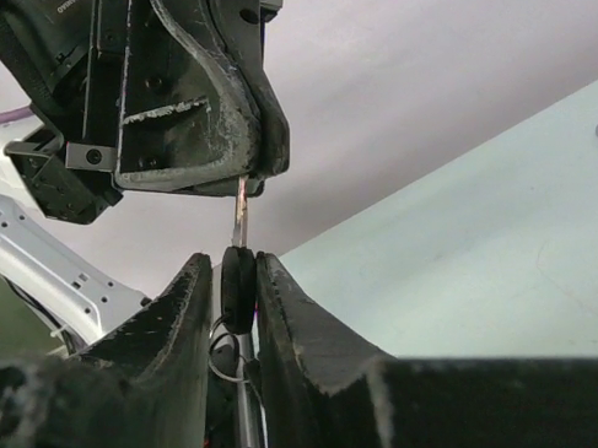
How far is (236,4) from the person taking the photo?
0.189 m

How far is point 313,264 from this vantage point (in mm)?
718

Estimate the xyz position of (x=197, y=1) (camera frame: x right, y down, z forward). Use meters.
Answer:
(-0.036, -0.079, 0.181)

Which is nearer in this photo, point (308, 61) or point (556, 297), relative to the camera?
point (556, 297)

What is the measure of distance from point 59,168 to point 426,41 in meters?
0.582

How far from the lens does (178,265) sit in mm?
844

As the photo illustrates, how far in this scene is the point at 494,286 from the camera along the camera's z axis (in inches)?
21.01

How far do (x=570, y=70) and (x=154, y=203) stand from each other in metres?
0.632

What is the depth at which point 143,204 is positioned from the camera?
0.786 metres

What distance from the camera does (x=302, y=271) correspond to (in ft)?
2.352

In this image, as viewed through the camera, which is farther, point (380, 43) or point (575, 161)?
point (380, 43)

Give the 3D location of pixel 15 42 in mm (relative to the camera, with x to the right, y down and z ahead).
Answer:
(-146, -94, 253)

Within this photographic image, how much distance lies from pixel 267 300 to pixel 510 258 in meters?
0.492

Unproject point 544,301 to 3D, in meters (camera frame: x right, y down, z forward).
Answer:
(0.212, 0.067, 0.492)

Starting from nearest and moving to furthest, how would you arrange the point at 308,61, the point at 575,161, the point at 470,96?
the point at 575,161 → the point at 308,61 → the point at 470,96

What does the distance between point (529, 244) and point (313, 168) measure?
336mm

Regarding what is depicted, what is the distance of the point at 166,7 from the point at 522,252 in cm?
47.2

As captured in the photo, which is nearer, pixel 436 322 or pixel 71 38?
pixel 71 38

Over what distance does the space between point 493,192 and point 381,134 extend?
0.199 meters

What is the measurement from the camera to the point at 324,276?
2.235ft

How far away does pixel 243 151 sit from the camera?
13.5cm

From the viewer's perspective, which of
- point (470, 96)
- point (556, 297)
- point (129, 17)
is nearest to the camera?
point (129, 17)

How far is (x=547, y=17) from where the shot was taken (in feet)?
2.457
